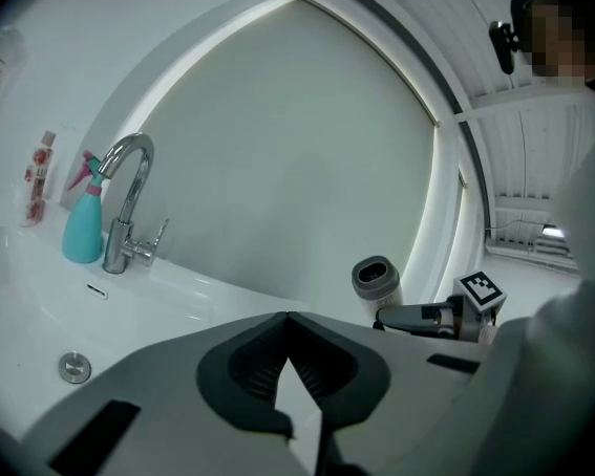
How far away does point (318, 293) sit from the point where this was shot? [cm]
From the viewpoint of this photo, point (318, 293) is 67.2 cm away.
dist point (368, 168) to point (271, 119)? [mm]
Taking depth into account, point (368, 168) and point (271, 119) are 499 mm apart.
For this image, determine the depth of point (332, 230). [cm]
The distance from the camera to point (332, 230) is 65.2 cm.
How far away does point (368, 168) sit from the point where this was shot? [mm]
Point (368, 168) sits 706 mm from the camera.
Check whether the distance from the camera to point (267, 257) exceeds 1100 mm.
No
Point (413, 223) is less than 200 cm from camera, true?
Yes
